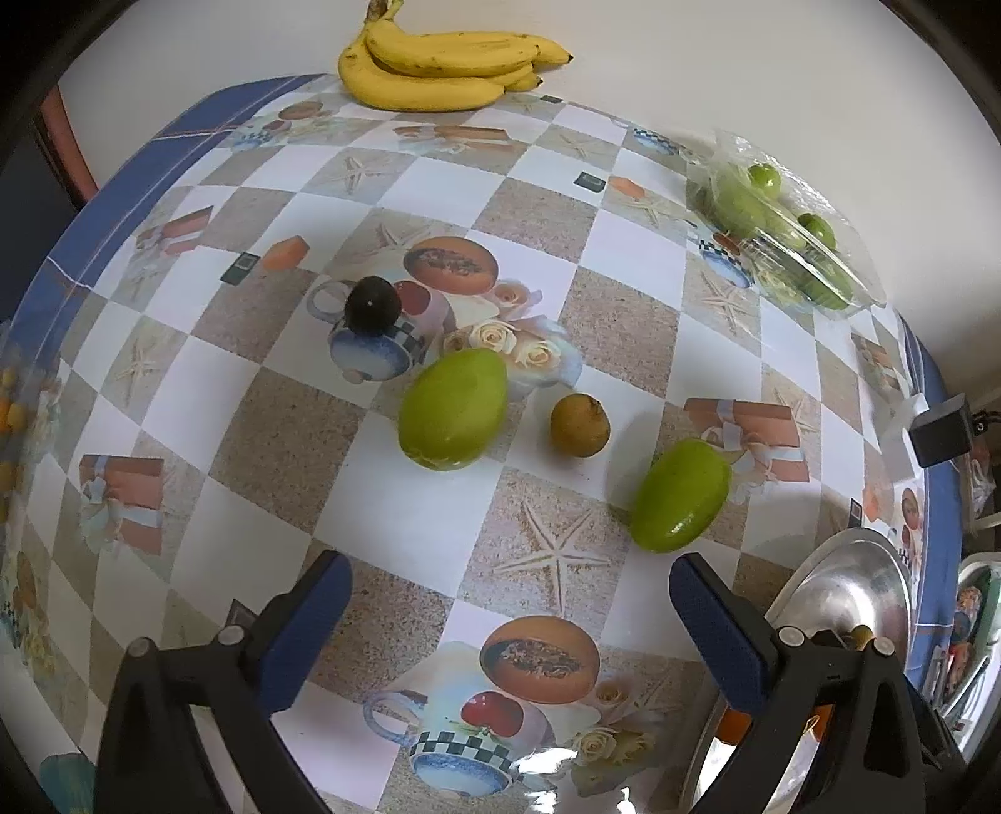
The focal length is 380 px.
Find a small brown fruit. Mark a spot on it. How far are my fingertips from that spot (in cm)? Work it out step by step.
Where the fingertips would meet: at (506, 540), depth ≈ 13.1 cm
Small brown fruit: at (580, 424), depth ≈ 15.2 cm
Forward = object depth - fingertip depth = 15.2 - 13.1 = 2.1 cm
Right of the fingertips ≈ 3.0 cm
Down from the fingertips ≈ -4.1 cm
Straight-line distance = √(forward² + right² + down²) = √(2.1² + 3.0² + (-4.1)²) = 5.5 cm
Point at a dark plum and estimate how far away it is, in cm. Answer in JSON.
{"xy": [374, 305], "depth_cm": 15.5}
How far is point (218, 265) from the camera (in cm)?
17.3
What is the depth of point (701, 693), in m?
0.144
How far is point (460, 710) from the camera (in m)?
0.131
